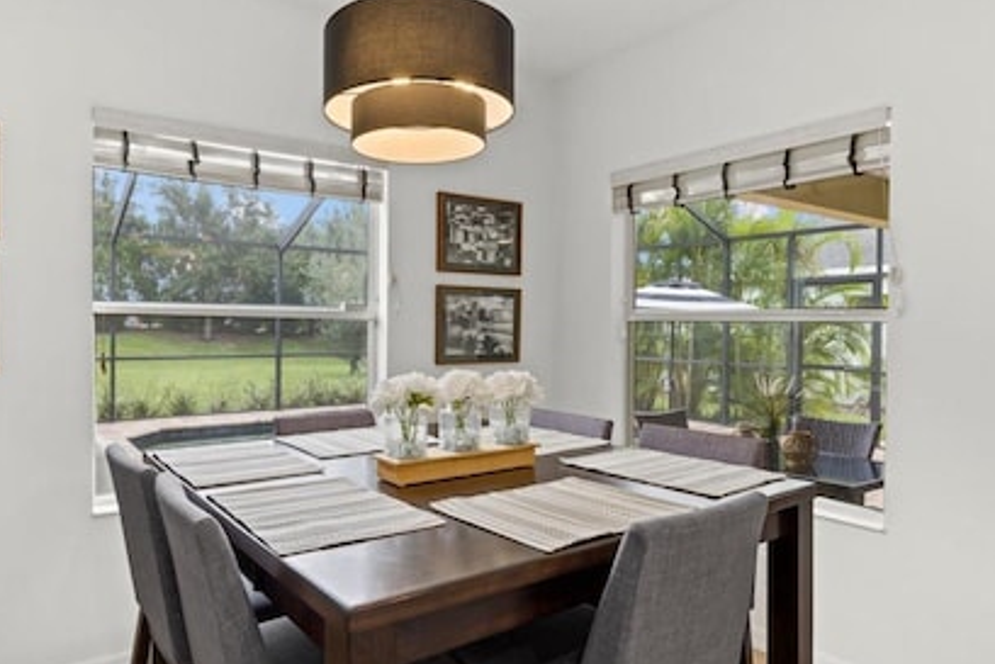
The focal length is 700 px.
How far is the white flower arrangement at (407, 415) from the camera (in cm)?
179.1
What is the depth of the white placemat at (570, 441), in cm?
222.9
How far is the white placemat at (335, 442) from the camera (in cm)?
219.7
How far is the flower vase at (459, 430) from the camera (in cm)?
187.5
